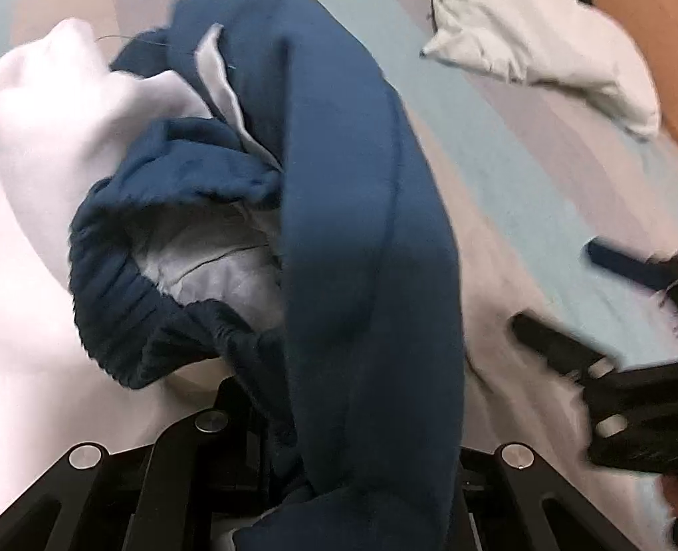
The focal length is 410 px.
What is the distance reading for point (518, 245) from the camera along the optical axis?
37.1 cm

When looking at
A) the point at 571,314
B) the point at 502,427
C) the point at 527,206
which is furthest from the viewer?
the point at 527,206

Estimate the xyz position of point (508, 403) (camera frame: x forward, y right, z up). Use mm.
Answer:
(287, 131, -99)

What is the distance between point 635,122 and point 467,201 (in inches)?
19.70

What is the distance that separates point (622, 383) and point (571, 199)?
0.39m

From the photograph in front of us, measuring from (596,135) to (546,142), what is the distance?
158mm

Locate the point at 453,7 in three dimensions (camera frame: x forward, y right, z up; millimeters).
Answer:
(519, 188, 405)

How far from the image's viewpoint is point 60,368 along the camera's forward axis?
0.20 meters

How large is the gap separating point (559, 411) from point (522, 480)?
0.939 feet

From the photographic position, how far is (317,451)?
0.209 feet

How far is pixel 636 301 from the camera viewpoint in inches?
15.05

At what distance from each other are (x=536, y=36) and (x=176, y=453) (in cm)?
66.9

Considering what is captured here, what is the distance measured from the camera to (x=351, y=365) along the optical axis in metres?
0.06

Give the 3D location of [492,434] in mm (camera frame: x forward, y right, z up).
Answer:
(273, 115, -117)

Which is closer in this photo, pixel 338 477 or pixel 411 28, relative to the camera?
pixel 338 477

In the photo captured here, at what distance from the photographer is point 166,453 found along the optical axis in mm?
69

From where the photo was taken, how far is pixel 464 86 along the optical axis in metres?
0.48

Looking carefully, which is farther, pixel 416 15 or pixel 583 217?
pixel 416 15

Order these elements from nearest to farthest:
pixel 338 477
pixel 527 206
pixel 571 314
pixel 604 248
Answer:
1. pixel 338 477
2. pixel 604 248
3. pixel 571 314
4. pixel 527 206

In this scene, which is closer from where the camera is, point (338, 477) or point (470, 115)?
point (338, 477)

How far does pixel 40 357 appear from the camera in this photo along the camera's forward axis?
20.3 cm

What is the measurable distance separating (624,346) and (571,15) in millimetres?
535

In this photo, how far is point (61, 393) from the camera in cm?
19.9
